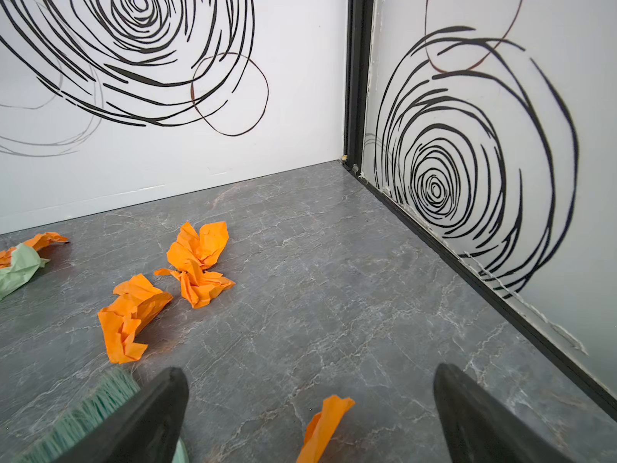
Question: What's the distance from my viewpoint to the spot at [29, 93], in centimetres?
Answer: Maybe 34.8 centimetres.

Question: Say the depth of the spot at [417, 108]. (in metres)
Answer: I'd say 0.357 metres.

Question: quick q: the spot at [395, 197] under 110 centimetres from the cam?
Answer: Yes.

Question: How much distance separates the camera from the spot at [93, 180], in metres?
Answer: Close to 0.419 metres.

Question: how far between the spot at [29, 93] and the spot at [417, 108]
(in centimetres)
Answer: I get 52.6 centimetres.

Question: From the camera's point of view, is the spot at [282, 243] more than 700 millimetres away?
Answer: No.

